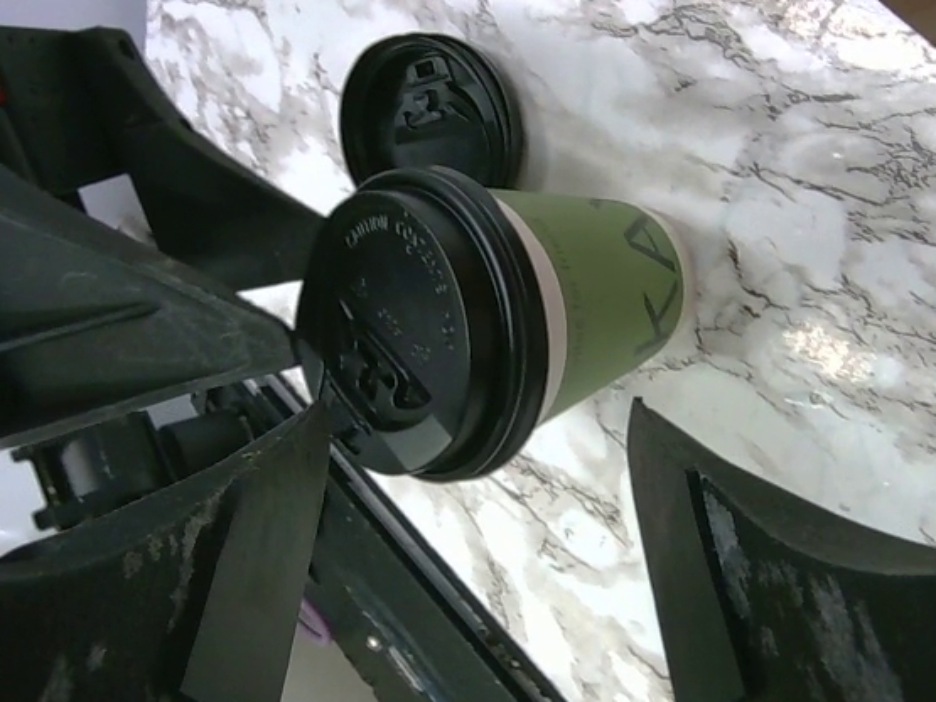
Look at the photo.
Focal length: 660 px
(1) How much more forward travel do the fingers need to be level with the black lid seen at (425,103) (inches)?
Solution: 7.5 in
(2) How much more forward travel do the fingers need to be level with the cup seen at (468,307) (inches)?
Solution: 0.9 in
(3) Is my end effector aligned on the black lid seen at (425,103) inside 0.7 in?
Solution: no
